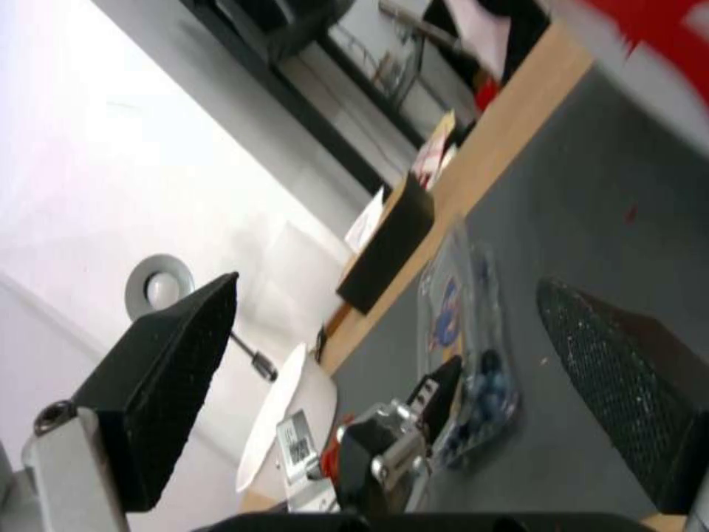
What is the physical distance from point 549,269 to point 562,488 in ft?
0.526

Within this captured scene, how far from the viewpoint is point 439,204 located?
70.5 centimetres

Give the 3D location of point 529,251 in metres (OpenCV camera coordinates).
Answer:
(0.187, -0.014, 0.383)

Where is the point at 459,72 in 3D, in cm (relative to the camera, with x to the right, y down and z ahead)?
(74.4, -105.6, 256.1)

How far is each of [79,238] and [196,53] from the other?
546 millimetres

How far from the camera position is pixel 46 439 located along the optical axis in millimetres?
63

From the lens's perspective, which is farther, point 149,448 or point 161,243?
point 161,243

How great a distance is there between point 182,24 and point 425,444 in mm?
1017

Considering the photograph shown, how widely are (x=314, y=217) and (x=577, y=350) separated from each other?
81.6 cm

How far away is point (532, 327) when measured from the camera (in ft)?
1.066

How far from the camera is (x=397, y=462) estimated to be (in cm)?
21.8

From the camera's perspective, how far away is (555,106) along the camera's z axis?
48.5cm

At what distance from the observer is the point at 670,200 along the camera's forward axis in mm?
262

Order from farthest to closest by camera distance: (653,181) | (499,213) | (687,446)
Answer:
(499,213) > (653,181) > (687,446)

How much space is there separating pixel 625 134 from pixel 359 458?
0.335m

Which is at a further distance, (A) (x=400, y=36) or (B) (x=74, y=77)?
(A) (x=400, y=36)

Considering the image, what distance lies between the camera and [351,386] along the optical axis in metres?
0.658

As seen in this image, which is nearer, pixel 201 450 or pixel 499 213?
pixel 499 213

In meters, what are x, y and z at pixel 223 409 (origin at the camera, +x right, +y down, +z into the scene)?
(-0.463, 0.371, 1.255)

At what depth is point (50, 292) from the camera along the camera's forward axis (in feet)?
3.362

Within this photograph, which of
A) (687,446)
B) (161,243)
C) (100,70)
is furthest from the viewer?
(161,243)

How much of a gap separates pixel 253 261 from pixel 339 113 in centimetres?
47.4

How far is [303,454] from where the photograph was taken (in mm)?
250
